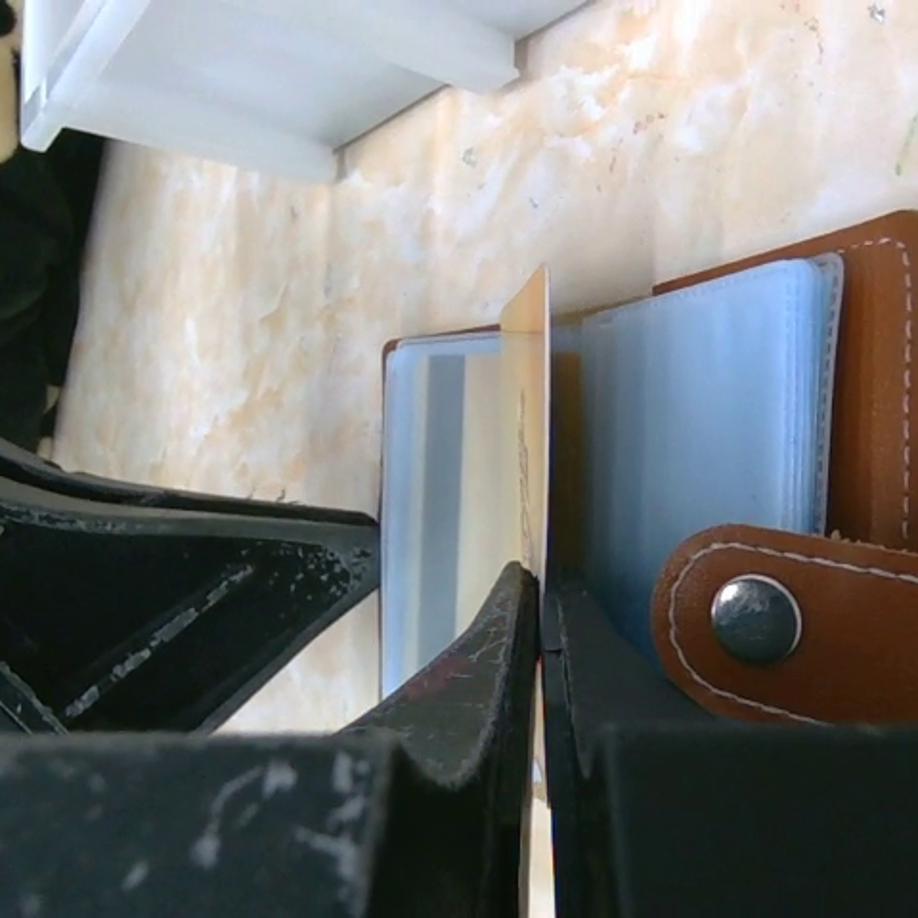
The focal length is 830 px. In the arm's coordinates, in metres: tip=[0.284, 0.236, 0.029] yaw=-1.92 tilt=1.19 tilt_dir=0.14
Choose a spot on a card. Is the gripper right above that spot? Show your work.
Card: at (530, 421)
Where the gripper would land: (625, 575)
Offset right in the image ≈ -0.010 m
Offset up in the image ≈ 0.030 m
Image right, in the arm's axes = (cos(yaw), sin(yaw)) = (cos(-1.92), sin(-1.92)) = (-0.342, -0.940)
Image up, in the arm's axes = (-sin(yaw), cos(yaw)) = (0.940, -0.342)
Move = offset right × image right + offset up × image up = -0.010 × (-0.342, -0.940) + 0.030 × (0.940, -0.342) = (0.032, -0.001) m
Target = tip + move = (0.284, 0.236) + (0.032, -0.001) = (0.316, 0.235) m
Distance to move = √(0.032² + (-0.001)²) = 0.032 m
Lined up (within 0.02 m)? 0.032 ≥ 0.02, so no
